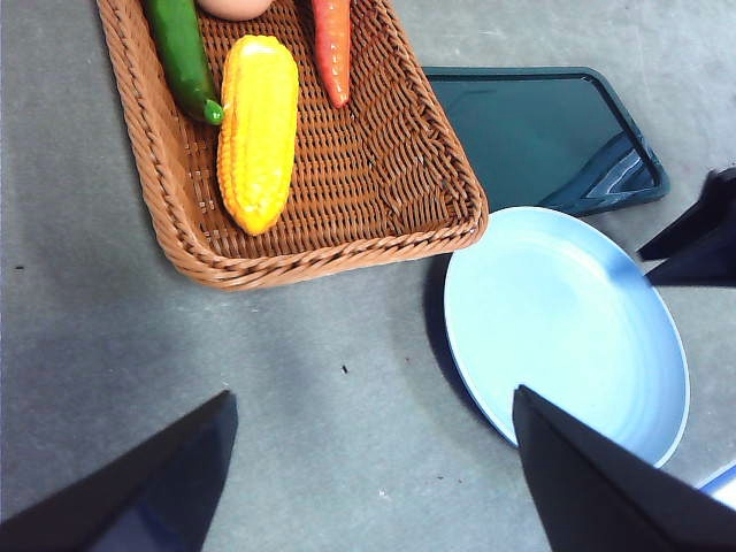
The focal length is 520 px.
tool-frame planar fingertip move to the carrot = 3.4 centimetres left and 9.4 centimetres up
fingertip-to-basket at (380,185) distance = 27.3 centimetres
